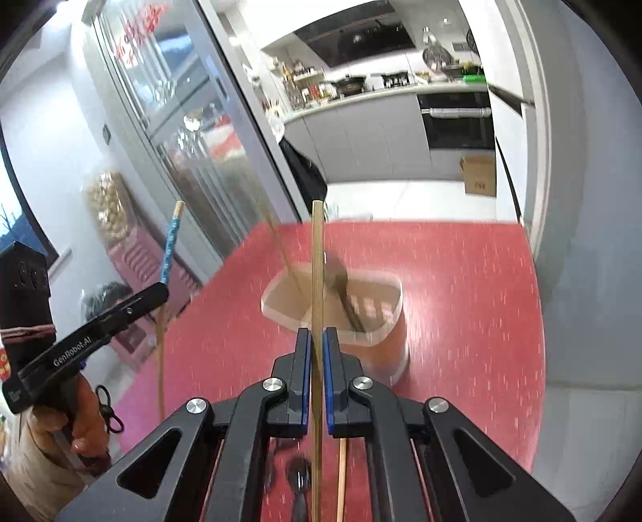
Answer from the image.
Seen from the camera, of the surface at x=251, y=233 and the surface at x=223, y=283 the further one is the surface at x=251, y=233.
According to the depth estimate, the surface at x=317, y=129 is 190.5 centimeters from the camera.
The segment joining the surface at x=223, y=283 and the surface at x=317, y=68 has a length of 236.7 centimeters.
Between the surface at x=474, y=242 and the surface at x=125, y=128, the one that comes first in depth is the surface at x=474, y=242.
